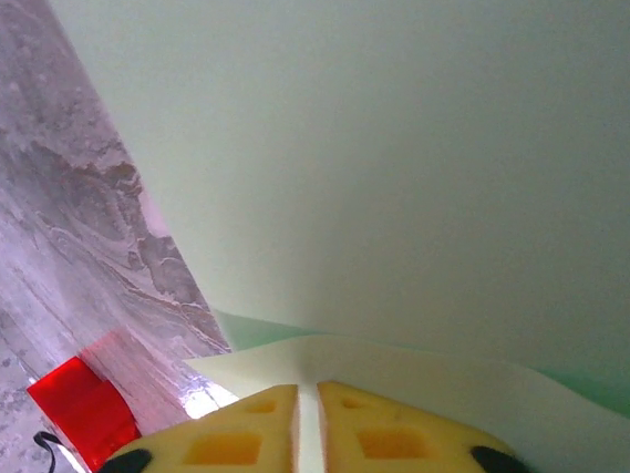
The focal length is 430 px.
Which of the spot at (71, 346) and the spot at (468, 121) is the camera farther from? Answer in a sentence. Given the spot at (71, 346) and the spot at (468, 121), the farther one from the lens is the spot at (71, 346).
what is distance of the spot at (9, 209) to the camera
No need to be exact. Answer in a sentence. The camera depth at the spot at (9, 209) is 198 millimetres.
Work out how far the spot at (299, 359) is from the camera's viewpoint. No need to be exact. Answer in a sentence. Measured from the camera, the spot at (299, 359) is 91 millimetres away.
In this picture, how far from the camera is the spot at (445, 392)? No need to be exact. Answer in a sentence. The z-distance from the camera to the spot at (445, 392) is 69 millimetres.
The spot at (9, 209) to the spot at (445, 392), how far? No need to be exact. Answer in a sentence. Between the spot at (9, 209) and the spot at (445, 392), the distance is 211 millimetres.
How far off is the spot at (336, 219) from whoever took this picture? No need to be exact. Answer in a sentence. The camera is separated from the spot at (336, 219) by 66 millimetres.
